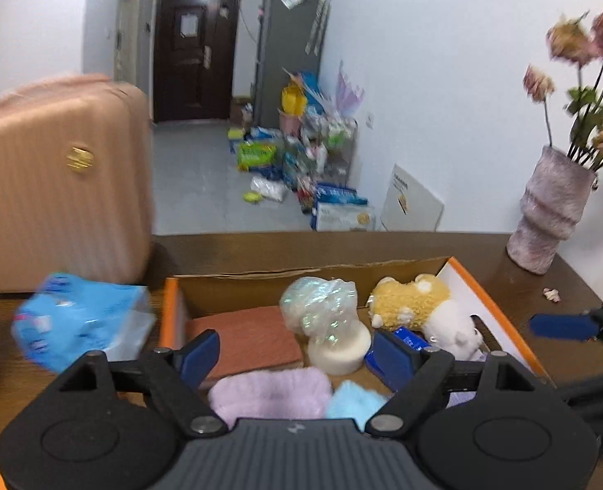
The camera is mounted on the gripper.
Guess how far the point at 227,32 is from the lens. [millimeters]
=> 3423 millimeters.
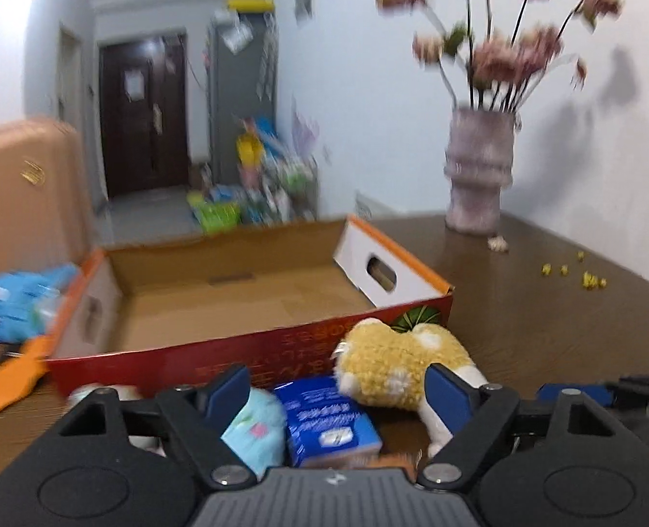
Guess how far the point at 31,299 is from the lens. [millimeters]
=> 301 millimeters.
